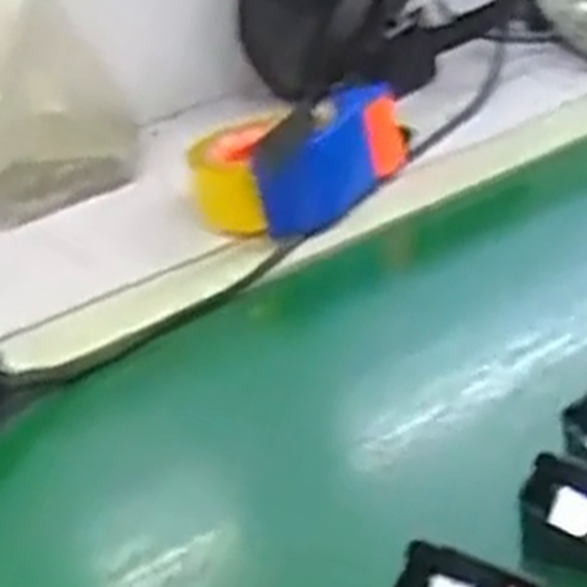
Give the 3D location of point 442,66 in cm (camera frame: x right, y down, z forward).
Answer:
(13.2, -20.1, 109.1)

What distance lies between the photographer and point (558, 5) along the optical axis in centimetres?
109.5

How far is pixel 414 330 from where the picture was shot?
1381 mm

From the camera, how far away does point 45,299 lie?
36.23 inches

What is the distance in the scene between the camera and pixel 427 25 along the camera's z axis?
1110 millimetres

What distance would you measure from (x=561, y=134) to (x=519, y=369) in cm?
46.8

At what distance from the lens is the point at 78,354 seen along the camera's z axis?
31.12 inches

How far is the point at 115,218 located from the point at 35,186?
6.5 cm

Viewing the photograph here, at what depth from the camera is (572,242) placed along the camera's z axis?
1297mm

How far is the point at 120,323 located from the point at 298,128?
0.606 ft

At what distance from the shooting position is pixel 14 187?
37.42 inches

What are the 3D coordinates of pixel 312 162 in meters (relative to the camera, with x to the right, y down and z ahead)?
(0.014, -0.092, 0.882)

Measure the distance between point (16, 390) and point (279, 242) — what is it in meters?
0.21

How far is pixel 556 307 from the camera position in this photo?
1.36 meters

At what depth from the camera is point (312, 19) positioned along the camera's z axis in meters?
1.12

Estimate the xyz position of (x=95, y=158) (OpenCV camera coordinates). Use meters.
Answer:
(-0.149, -0.103, 0.965)

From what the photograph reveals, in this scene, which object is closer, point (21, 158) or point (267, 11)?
point (21, 158)

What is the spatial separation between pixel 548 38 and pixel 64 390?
561 mm

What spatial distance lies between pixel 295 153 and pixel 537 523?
37.9 centimetres
